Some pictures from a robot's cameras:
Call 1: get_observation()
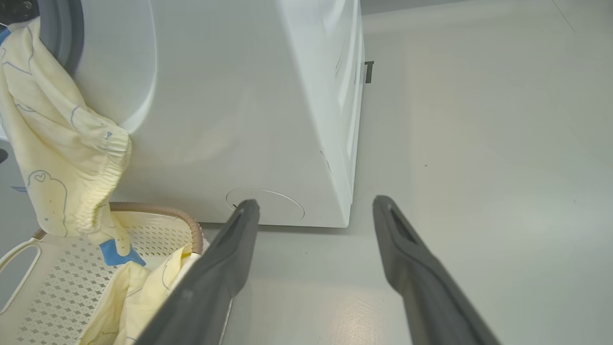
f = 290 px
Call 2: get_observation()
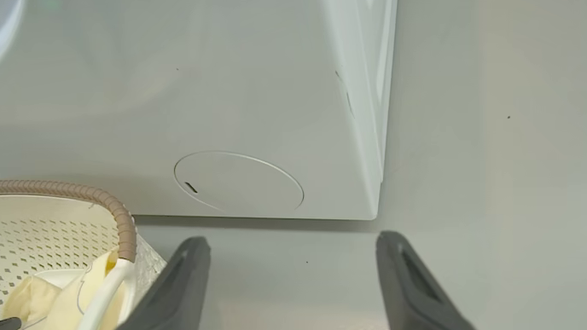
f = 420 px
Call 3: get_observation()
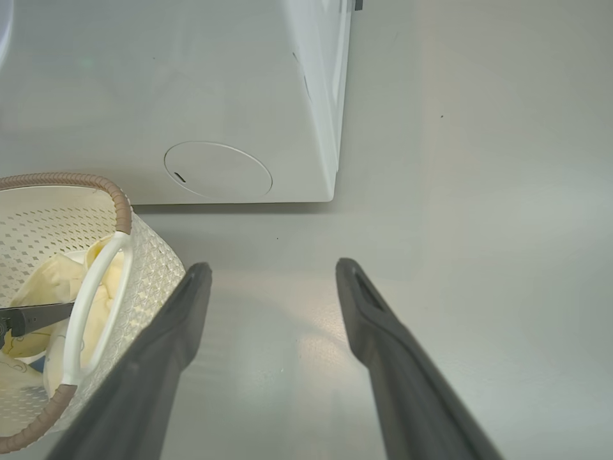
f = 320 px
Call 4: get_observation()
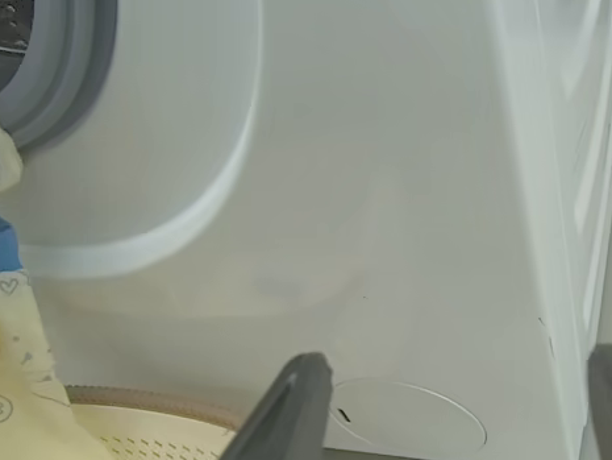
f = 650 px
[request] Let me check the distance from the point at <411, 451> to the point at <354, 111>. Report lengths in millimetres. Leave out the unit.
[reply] 281
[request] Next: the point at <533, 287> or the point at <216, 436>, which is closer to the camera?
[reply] point at <533, 287>
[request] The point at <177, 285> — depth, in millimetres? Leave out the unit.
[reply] 377
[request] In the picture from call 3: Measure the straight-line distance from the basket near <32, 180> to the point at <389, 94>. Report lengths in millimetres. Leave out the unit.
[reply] 407
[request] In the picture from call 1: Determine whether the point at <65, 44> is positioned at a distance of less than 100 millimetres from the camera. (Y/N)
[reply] N.
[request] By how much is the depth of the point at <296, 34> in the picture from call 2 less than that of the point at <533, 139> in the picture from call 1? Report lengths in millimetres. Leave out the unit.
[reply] 235
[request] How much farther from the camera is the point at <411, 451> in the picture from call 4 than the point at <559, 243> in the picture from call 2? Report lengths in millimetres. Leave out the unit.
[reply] 117
